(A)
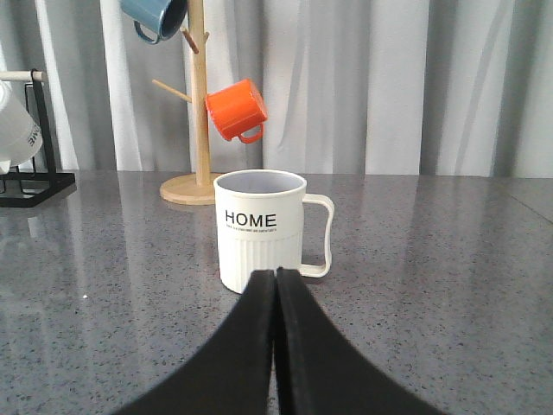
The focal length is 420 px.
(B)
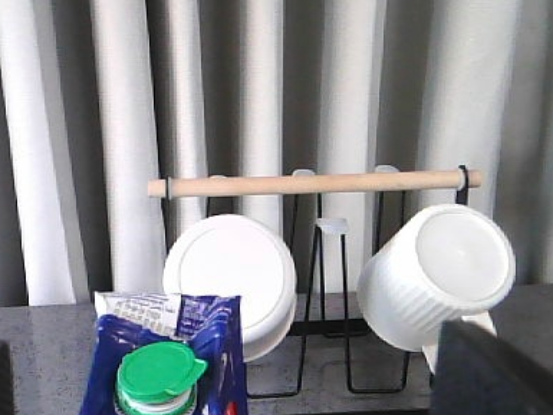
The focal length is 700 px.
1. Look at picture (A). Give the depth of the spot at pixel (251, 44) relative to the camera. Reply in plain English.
Roughly 72.1 cm.
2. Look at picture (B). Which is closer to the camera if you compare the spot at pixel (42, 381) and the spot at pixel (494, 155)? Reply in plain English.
The spot at pixel (42, 381) is closest.
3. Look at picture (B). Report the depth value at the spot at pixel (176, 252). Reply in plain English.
46.5 cm or so.
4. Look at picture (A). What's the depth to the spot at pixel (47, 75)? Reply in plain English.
75.5 cm or so.
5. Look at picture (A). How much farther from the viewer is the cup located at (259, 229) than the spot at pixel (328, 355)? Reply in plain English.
My estimate is 27.8 cm.
